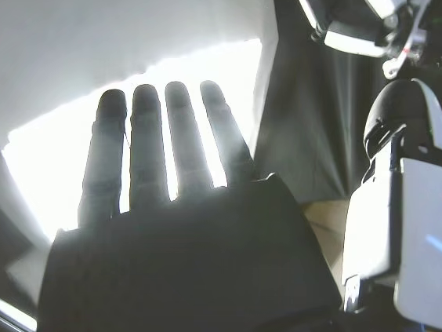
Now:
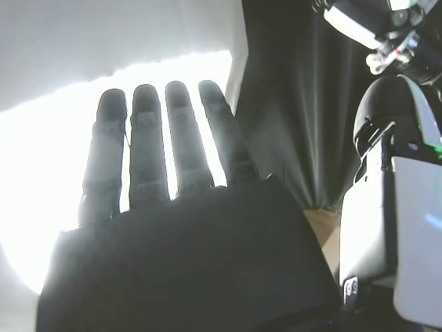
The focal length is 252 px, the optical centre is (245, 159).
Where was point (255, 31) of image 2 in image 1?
[284, 15]
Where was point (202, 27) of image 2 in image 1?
[231, 15]
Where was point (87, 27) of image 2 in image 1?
[117, 24]
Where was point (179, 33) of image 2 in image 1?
[207, 23]
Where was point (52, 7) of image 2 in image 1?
[84, 6]
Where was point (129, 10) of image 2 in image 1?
[158, 3]
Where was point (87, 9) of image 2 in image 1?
[117, 5]
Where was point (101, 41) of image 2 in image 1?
[132, 37]
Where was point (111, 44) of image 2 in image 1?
[142, 39]
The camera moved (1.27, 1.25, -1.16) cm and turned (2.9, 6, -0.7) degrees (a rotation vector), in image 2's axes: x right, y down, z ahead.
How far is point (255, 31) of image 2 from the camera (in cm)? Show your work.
Same point in image 1: (284, 15)
Lens distortion: small
Corrected for the turn = (284, 15) rotated by (-2.9, -6, 0.7) degrees = (258, 33)
Disparity in x = 258 − 255 = 3 px, too small to triangulate
Depth by eye ≈ 75.4 cm
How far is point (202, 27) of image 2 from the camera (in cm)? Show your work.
Same point in image 1: (231, 15)
Lens distortion: small
Corrected for the turn = (231, 15) rotated by (-2.9, -6, 0.7) degrees = (207, 30)
Disparity in x = 207 − 202 = 5 px, too small to triangulate
Depth by eye ≈ 58.6 cm
